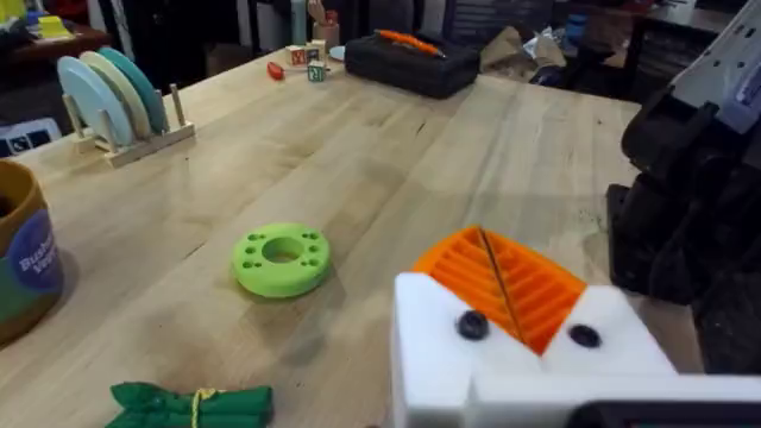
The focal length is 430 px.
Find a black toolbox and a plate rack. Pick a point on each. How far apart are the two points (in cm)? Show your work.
Black toolbox: pixel (410, 61), depth ~ 79.1 cm
Plate rack: pixel (131, 152), depth ~ 54.7 cm
Difference across the image ~ 42.4 cm
Depth difference = 79.1 - 54.7 = 24.4 cm
Distance = sqrt(difference across the image**2 + depth difference**2) = sqrt(42.4**2 + 24.4**2) = 48.9 cm
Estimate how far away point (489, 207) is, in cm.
51.7
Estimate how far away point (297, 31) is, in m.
0.96
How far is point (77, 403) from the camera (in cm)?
29.0
